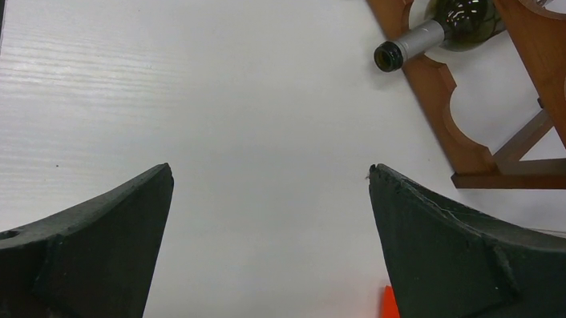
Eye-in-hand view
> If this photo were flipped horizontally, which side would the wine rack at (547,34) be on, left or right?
Left
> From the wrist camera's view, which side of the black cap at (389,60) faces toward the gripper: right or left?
Left
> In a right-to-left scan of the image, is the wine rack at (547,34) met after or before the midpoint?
Before
